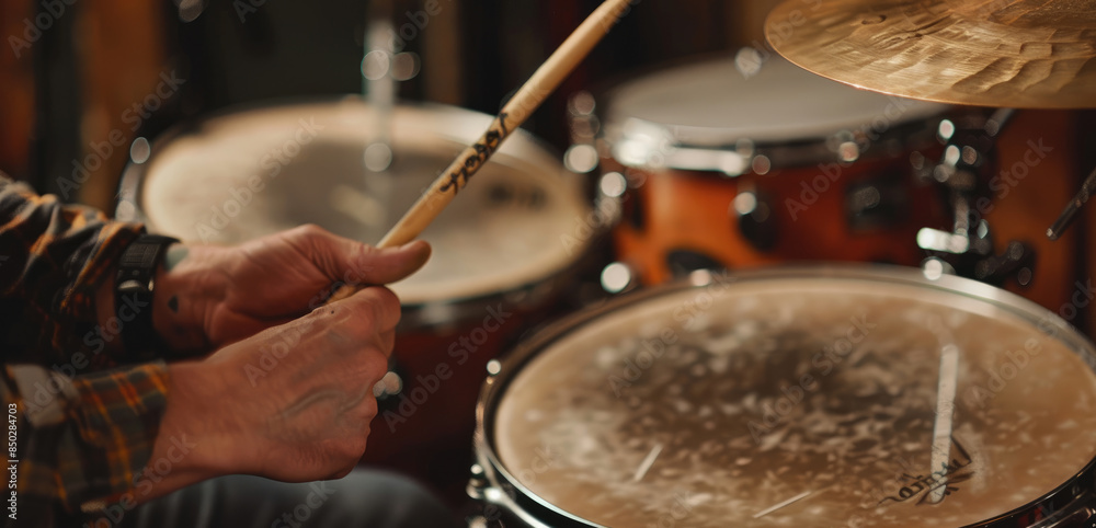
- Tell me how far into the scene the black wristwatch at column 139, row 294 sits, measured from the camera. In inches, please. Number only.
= 35.1
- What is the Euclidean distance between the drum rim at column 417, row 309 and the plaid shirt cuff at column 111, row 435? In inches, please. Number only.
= 14.3
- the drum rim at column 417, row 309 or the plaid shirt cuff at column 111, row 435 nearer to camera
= plaid shirt cuff
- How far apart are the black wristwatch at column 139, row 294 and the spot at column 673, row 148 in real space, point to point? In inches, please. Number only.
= 18.0
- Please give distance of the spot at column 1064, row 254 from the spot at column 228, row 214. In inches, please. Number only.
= 27.1
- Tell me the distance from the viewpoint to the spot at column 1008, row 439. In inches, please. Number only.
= 31.3
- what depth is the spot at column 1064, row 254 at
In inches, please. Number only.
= 48.7
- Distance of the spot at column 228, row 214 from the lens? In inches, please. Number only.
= 47.6
